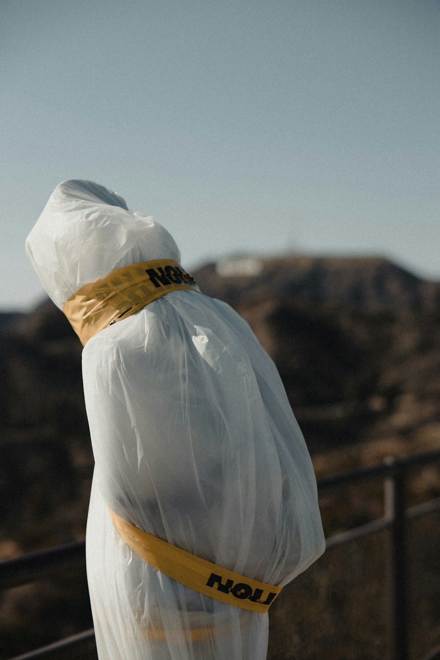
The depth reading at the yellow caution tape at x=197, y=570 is 1.6m.
